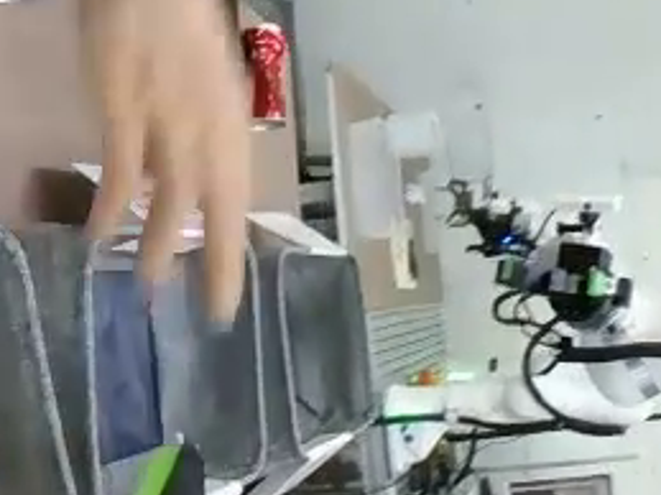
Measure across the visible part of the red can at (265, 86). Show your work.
Real span: about 13.1 cm
Endpoints: (265, 24), (265, 126)
Span in pixels = 126 - 24 = 102 px
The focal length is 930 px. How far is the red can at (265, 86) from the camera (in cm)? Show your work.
Depth = focal length * real span / span in pixels = 930 * 13.1 / 102 = 119.4 cm
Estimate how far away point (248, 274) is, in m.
0.871
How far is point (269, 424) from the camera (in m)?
0.904
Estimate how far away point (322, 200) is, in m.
2.262
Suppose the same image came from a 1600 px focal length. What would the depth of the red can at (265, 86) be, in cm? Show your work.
Depth = focal length * real span / span in pixels = 1600 * 13.1 / 102 = 205.5 cm
